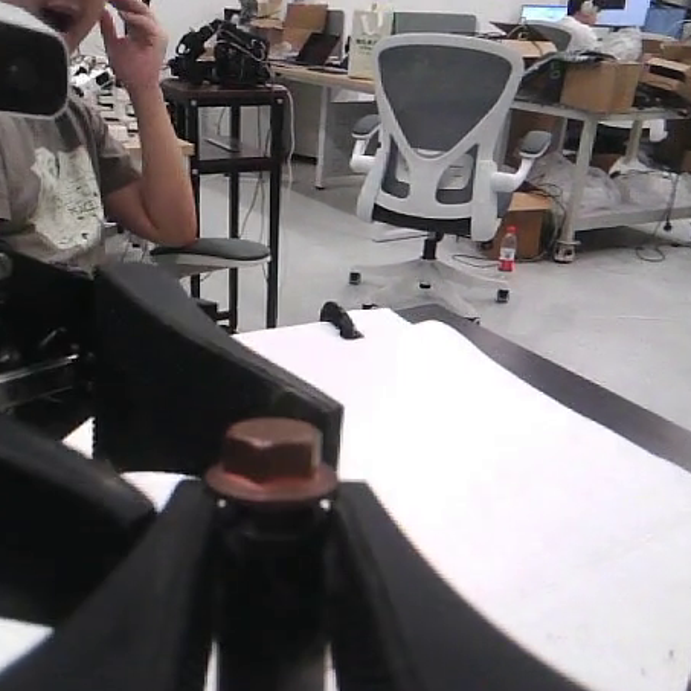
Moving the box seen at (604, 86) the least distance sideways to touch a side border, which border, right or left, would it touch?
(A) left
(B) right
Answer:
B
To tow the box seen at (604, 86) toward the nearer side edge of the picture, do you pull it left?
(A) yes
(B) no
Answer:
B
